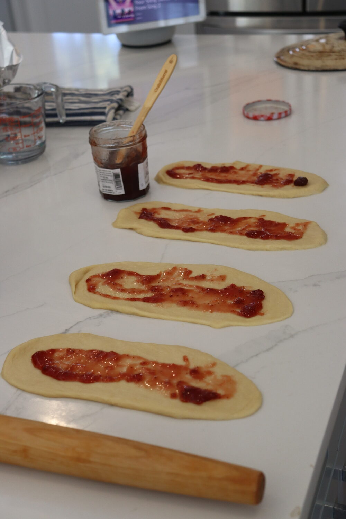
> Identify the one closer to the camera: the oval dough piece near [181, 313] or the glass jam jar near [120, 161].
oval dough piece
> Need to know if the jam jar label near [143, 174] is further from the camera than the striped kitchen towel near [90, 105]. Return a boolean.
false
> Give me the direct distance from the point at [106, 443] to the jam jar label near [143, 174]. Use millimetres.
412
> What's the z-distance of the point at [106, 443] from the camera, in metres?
0.655
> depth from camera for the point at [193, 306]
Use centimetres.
80.1
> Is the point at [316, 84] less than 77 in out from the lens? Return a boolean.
true
